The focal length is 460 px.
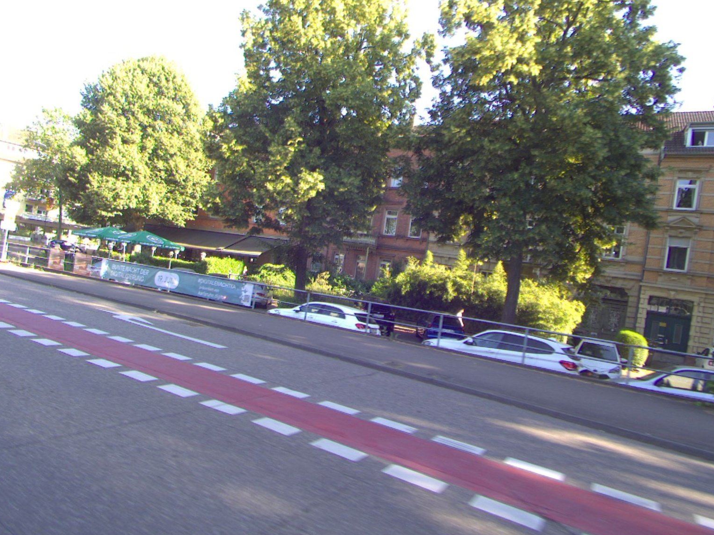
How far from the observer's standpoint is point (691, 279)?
1060 inches

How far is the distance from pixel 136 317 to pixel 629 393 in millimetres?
10641

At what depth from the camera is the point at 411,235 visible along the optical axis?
116ft

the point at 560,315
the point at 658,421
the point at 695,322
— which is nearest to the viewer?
the point at 658,421

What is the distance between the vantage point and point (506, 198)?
15.5 meters

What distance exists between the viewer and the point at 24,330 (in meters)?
7.43

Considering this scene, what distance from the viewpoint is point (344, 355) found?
29.7ft

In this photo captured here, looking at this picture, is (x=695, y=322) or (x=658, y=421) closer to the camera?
(x=658, y=421)

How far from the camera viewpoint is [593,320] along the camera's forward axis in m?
29.4

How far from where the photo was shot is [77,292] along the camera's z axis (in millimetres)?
14158

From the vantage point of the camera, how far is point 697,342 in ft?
87.3

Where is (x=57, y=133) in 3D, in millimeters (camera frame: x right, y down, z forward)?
(-33186, -14250, 50440)

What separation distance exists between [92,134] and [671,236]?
43.0 m

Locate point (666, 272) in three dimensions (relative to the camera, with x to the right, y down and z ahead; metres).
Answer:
(17.96, 0.27, 27.42)

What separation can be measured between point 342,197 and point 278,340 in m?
9.77

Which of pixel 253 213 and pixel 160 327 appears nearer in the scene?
pixel 160 327

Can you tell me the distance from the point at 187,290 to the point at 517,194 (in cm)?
1170

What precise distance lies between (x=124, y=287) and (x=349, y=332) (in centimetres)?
952

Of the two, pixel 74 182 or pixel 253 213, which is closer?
pixel 253 213

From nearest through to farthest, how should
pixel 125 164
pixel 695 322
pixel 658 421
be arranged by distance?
pixel 658 421 → pixel 695 322 → pixel 125 164

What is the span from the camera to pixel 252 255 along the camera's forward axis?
37.5m

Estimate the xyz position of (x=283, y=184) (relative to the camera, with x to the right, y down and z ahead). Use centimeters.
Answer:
(-292, -315, 1820)

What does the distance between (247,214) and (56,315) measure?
11804mm
